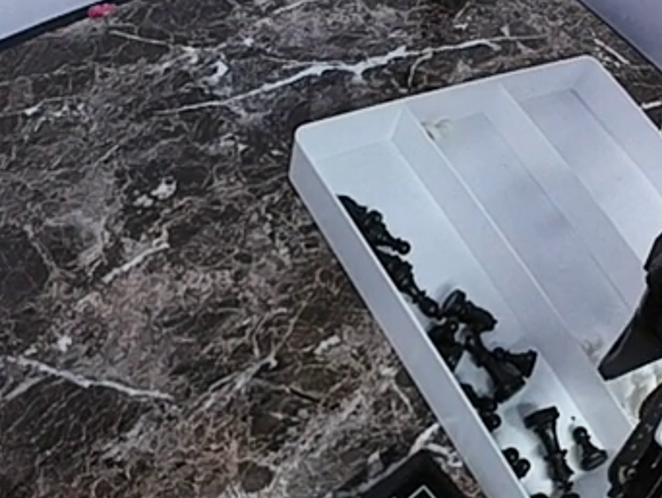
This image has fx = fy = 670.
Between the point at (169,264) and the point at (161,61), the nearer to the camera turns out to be the point at (169,264).
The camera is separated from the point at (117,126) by 0.40 m.
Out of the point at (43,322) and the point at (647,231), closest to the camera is the point at (43,322).
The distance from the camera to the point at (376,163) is 0.41 m.
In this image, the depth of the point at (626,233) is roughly 0.43 m.
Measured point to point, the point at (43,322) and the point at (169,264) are 0.08 m apart.
